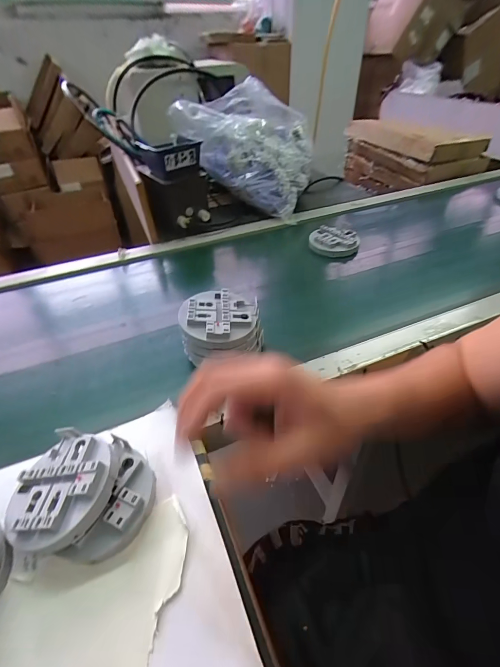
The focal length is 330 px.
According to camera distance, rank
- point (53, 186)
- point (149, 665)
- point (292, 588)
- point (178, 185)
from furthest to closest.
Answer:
point (53, 186) → point (178, 185) → point (292, 588) → point (149, 665)

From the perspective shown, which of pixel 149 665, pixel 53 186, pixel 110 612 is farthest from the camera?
pixel 53 186

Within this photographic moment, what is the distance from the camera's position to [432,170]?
96.3cm

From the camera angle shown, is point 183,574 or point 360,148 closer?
point 183,574

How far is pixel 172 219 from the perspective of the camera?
0.728 meters

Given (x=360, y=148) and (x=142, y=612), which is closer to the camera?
(x=142, y=612)

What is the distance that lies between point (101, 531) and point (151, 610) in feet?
0.242

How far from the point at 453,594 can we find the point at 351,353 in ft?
0.878

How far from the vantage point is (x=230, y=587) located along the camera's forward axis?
266 millimetres

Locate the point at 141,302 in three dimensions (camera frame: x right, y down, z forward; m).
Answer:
(-0.249, -0.072, 0.755)

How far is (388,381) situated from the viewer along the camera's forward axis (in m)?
0.312

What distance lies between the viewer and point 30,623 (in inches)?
10.14

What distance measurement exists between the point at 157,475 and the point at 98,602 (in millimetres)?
105

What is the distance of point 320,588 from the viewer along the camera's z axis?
423 millimetres

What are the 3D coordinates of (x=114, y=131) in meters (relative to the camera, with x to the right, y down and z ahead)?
(-0.413, -0.614, 1.003)

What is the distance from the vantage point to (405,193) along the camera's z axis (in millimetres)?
907

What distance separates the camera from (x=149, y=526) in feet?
1.007

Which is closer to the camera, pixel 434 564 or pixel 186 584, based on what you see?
pixel 186 584

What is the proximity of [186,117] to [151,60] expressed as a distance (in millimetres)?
328

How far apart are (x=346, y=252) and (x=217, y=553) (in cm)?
56.9

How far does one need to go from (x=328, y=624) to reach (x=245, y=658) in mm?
220

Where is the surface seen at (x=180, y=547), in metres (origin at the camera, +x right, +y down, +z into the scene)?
(-0.062, 0.189, 0.291)

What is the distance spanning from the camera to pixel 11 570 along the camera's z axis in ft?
0.922
